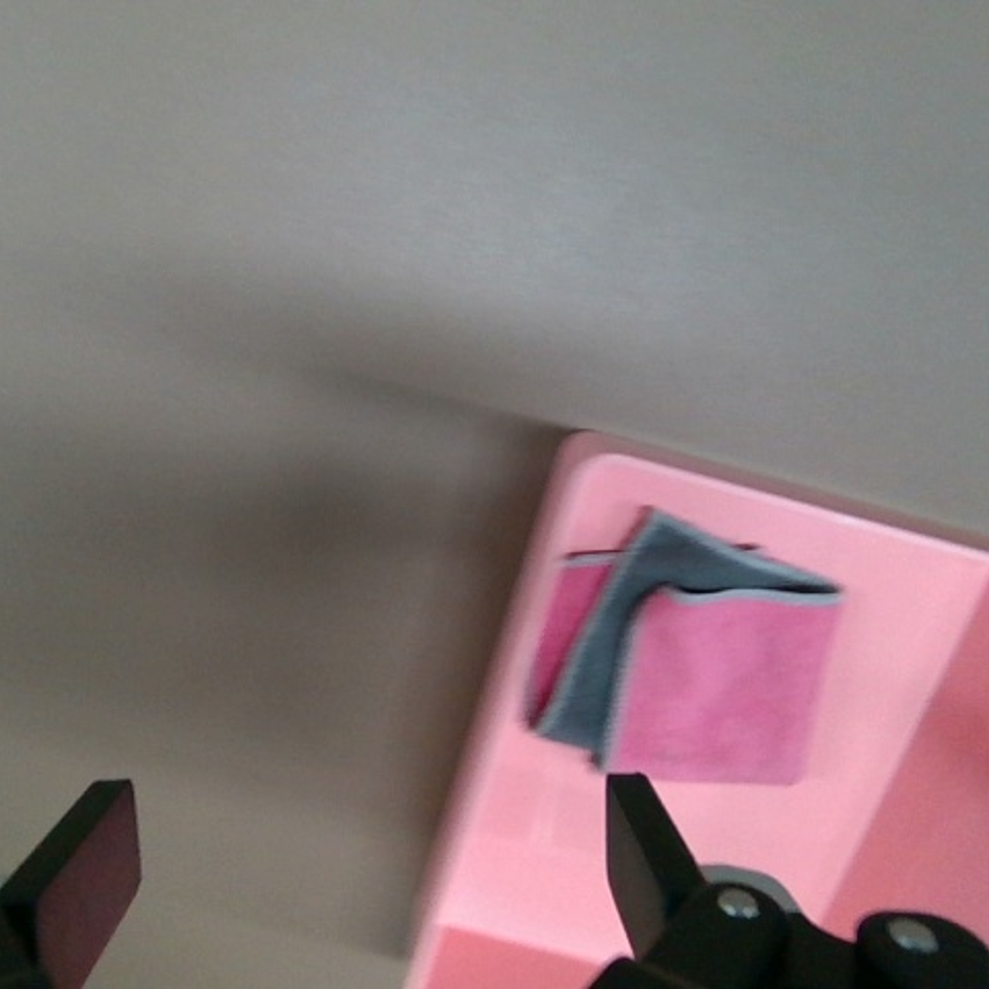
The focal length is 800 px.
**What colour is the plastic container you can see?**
Light pink

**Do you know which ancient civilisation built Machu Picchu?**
Machu Picchu was built by the Inca civilisation.

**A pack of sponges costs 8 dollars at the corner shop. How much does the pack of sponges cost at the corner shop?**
The pack of sponges costs 8 dollars.

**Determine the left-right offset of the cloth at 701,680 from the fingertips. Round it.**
Roughly 6 in right for the cloth at 701,680.

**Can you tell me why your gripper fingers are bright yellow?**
My gripper fingers aren't bright yellow; they look mostly black.

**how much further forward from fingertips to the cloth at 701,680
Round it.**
9 in from the fingertips.

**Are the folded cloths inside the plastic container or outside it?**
Inside

